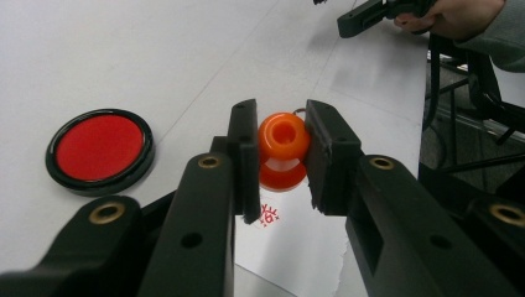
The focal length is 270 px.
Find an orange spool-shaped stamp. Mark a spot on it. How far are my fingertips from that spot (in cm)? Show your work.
Where the fingertips would meet: at (274, 136), depth ≈ 10.8 cm
Orange spool-shaped stamp: at (282, 134), depth ≈ 10.1 cm
Forward = object depth - fingertip depth = 10.1 - 10.8 = -0.7 cm
Right of the fingertips ≈ 0.3 cm
Down from the fingertips ≈ -0.1 cm
Distance = √(forward² + right² + down²) = √((-0.7)² + 0.3² + (-0.1)²) = 0.8 cm
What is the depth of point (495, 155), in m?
1.043
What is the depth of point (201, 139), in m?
0.215
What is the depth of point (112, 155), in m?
0.185
